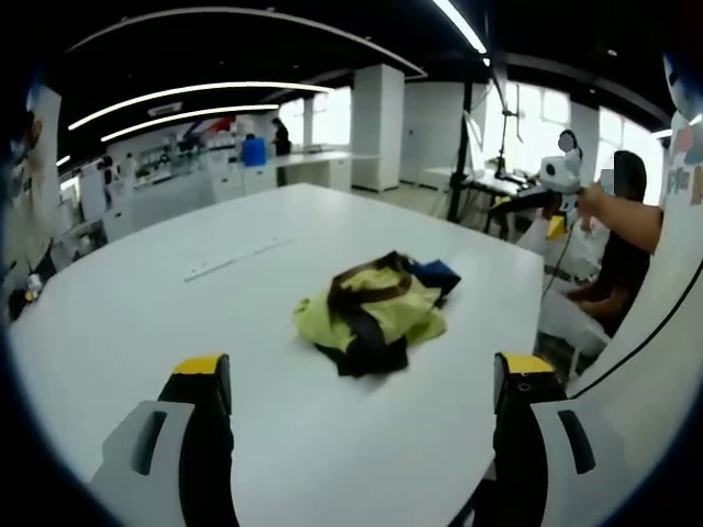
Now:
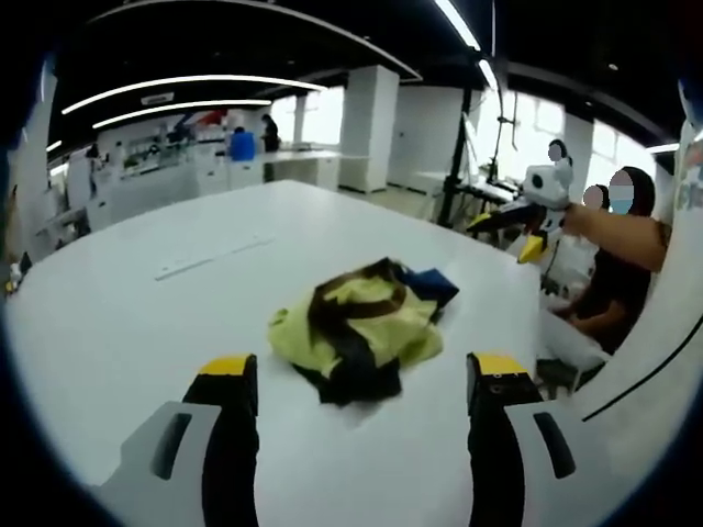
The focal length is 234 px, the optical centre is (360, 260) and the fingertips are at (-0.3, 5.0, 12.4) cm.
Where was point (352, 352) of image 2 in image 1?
[365, 331]
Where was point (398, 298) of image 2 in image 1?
[404, 285]
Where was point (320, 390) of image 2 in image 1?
[338, 364]
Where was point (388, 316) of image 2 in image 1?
[395, 300]
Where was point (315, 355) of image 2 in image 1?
[334, 335]
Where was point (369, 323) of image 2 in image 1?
[379, 306]
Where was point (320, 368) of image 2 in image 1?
[338, 345]
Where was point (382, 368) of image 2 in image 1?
[391, 345]
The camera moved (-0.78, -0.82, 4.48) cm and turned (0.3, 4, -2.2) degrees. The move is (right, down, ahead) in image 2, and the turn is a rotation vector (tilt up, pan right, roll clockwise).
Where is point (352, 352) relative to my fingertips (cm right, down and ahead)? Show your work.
Match in image 1: (365, 331)
Lens distortion: too large to triangulate
Depth by eye ≈ 21.4 cm
Right of the camera ≈ -0.8 cm
Down from the camera ≈ 9.0 cm
Offset = (right, down, depth) − fingertips = (-0.8, 9.0, 21.4) − (-0.3, 5.0, 12.4) = (-0.5, 4.0, 9.0) cm
Between the fingers? no
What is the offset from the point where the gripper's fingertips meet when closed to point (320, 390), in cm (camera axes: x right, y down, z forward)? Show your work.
Match in image 1: (338, 364)
Lens distortion: too large to triangulate
Depth by eye ≈ 21.5 cm
Right of the camera ≈ -4.3 cm
Down from the camera ≈ 13.7 cm
Offset = (right, down, depth) − fingertips = (-4.3, 13.7, 21.5) − (-0.3, 5.0, 12.4) = (-4.0, 8.7, 9.1) cm
Between the fingers? no
